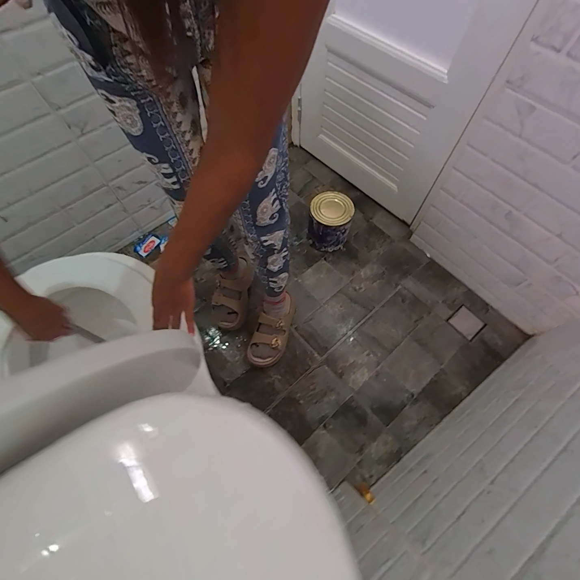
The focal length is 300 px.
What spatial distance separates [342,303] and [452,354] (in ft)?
1.241

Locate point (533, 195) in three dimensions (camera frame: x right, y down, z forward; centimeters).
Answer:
(58.5, -22.6, 70.9)

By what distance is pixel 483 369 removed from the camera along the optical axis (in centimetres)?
92.0

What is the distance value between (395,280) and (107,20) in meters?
0.965

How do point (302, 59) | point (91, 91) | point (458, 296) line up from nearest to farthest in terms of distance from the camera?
point (302, 59), point (91, 91), point (458, 296)

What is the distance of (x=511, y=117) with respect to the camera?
65.5 centimetres

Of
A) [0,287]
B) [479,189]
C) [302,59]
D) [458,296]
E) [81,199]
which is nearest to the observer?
[302,59]

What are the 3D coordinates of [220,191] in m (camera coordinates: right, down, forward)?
(-0.082, -0.117, 0.352)

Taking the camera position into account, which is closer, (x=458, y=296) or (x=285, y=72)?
(x=285, y=72)

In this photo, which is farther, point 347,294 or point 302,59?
point 347,294

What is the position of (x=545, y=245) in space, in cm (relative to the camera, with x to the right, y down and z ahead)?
(65.6, -11.4, 76.0)

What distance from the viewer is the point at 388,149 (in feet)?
3.314

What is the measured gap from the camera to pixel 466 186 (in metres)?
0.822

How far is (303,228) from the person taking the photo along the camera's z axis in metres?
1.171

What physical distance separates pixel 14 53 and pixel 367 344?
1089 mm

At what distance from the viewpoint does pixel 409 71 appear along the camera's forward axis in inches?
32.02

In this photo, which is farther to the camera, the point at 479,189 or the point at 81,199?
the point at 81,199

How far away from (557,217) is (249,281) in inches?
33.85

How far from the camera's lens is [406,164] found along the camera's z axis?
3.207ft

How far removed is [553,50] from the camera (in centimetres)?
53.2

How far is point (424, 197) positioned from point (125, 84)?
0.881 metres

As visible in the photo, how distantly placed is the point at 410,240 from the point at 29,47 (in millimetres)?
1144

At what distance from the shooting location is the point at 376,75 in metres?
0.897
